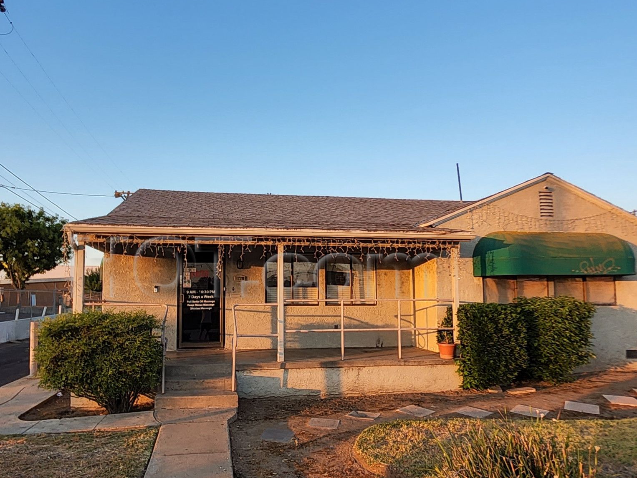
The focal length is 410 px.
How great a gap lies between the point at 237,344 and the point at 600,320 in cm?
849

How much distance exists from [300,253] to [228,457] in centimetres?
563

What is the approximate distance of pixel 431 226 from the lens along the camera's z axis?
9.65 meters

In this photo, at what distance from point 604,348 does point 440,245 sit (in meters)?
4.85

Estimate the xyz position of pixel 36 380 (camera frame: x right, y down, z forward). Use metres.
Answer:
(-6.46, 3.26, 8.28)

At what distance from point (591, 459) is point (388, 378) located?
3987 mm

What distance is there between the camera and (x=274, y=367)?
24.5 feet

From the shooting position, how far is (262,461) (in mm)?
4585

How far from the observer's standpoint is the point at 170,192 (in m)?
11.4

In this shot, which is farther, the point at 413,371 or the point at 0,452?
the point at 413,371

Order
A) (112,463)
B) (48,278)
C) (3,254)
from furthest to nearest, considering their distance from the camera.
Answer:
(48,278)
(3,254)
(112,463)

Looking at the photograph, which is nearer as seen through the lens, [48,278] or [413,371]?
[413,371]

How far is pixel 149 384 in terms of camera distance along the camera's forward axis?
6.14 metres

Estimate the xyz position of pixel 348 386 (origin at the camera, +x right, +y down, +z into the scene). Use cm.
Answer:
(51, 286, 787)

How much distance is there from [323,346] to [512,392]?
3.90 meters

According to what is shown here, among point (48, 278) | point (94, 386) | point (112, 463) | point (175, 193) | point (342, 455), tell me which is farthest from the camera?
point (48, 278)

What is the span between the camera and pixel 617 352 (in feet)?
34.7

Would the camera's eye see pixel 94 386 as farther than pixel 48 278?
No

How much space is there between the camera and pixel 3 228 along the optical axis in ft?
79.9

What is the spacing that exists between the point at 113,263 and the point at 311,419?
547cm

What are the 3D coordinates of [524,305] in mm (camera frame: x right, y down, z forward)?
(3989, 1397, 8931)

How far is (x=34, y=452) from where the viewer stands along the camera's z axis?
431 centimetres

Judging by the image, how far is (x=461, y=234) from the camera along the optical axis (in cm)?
909
